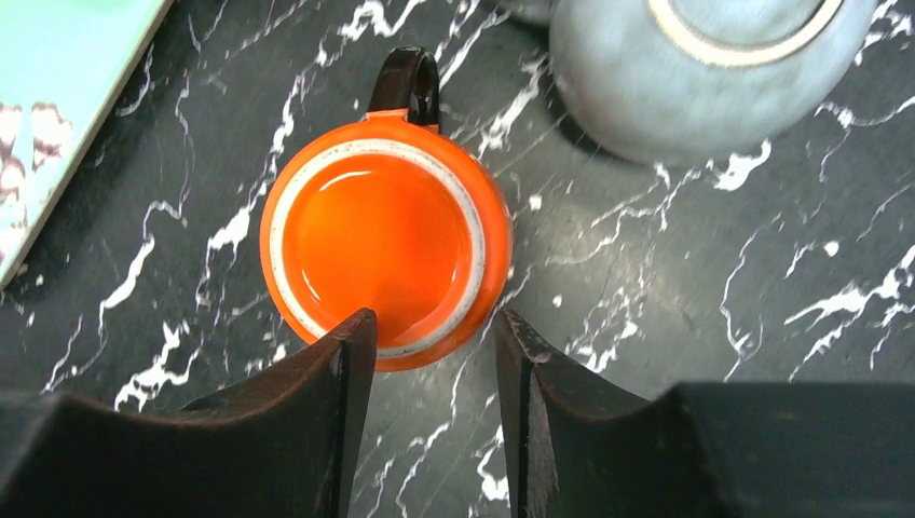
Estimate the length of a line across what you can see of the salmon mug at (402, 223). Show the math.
Real span ~ 8.0 cm
Endpoints: (299, 334), (468, 154)
Span in pixels = sqrt((468 - 299)**2 + (334 - 154)**2) = 247 px
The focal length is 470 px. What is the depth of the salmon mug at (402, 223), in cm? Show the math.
Distance = focal length * real span / span in pixels = 470 * 8.0 / 247 = 15.2 cm
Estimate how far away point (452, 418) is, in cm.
24.0
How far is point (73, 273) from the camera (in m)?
0.25
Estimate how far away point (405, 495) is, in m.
0.25
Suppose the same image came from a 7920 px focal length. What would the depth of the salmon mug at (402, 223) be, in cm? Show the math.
Distance = focal length * real span / span in pixels = 7920 * 8.0 / 247 = 256.5 cm
